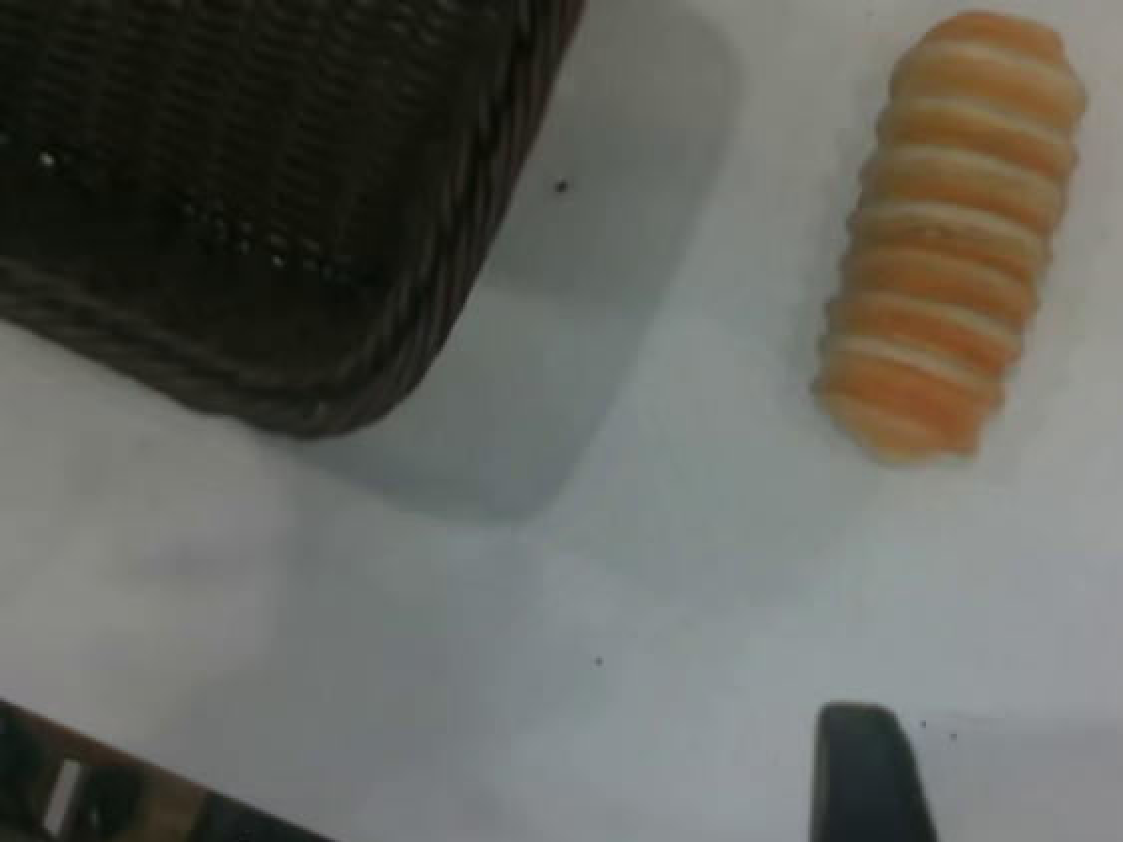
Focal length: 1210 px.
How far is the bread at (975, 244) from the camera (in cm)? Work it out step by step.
Actual size ≈ 6.3 cm
Endpoints: (854, 210), (1048, 266)
Apparent size = √((1048 − 854)² + (266 − 210)²) = 202 px
Depth = focal length × actual size / apparent size = 1210 × 6.3 / 202 = 37.7 cm
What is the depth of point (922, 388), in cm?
36.7
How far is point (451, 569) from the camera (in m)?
0.42
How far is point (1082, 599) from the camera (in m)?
0.38
